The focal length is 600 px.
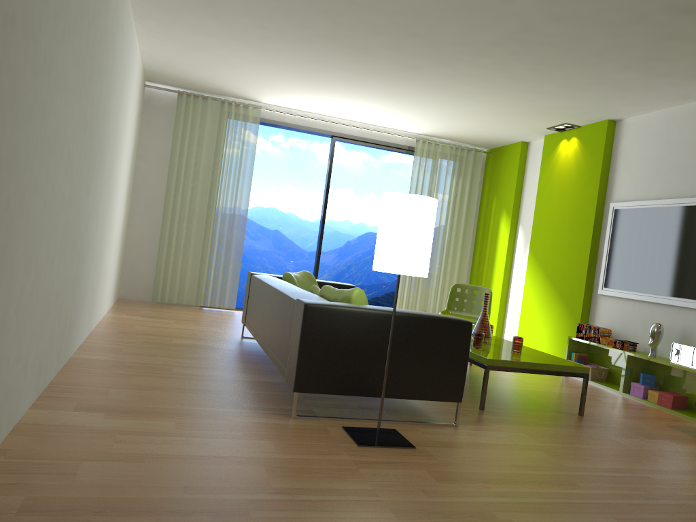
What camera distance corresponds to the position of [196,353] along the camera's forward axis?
15.2 ft

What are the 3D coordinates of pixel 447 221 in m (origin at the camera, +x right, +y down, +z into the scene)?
(1.38, -0.54, 8.36)

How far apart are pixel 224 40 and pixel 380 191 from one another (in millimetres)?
9164

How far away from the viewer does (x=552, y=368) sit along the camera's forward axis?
414 cm

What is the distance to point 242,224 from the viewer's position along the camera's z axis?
7.55 m

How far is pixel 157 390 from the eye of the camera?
3.43 metres

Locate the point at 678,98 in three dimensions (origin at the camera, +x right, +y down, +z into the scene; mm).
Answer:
(2891, -1417, 5270)

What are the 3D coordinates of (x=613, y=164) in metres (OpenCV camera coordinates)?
(2.73, -1.00, 6.19)

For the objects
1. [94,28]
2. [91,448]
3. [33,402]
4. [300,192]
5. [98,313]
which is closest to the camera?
[91,448]

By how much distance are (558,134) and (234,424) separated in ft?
18.0

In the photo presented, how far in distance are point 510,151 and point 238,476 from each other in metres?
6.61

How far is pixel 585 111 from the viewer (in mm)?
6020

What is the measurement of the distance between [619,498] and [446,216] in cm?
589

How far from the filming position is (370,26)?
4.56 meters

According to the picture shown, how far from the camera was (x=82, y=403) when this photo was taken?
3.00 m

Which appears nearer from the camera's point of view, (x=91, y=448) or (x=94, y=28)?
(x=91, y=448)

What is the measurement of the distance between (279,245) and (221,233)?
6568 millimetres

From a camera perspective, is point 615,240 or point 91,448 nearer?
point 91,448

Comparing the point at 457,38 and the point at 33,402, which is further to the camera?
the point at 457,38

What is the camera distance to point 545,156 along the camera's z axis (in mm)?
7190

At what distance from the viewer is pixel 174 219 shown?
734cm

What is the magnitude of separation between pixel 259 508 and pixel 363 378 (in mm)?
1298

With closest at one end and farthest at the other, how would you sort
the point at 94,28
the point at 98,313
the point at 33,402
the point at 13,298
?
the point at 13,298, the point at 33,402, the point at 94,28, the point at 98,313
